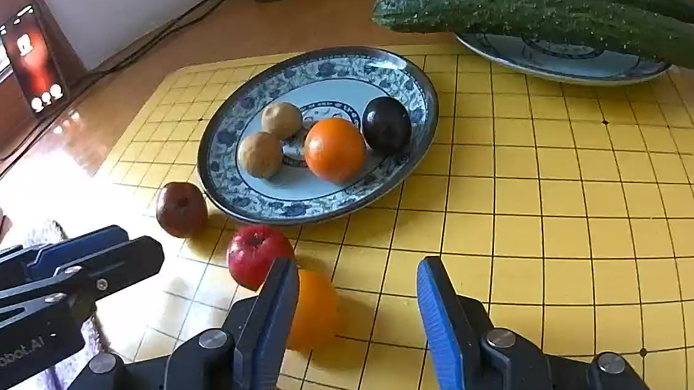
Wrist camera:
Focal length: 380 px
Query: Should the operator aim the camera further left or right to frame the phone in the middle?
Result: left
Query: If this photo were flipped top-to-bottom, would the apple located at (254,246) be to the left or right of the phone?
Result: right
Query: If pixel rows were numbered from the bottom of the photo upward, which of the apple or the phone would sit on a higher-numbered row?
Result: the phone
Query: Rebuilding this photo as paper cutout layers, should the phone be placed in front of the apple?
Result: no
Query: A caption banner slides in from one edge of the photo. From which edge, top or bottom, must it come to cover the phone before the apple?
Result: top
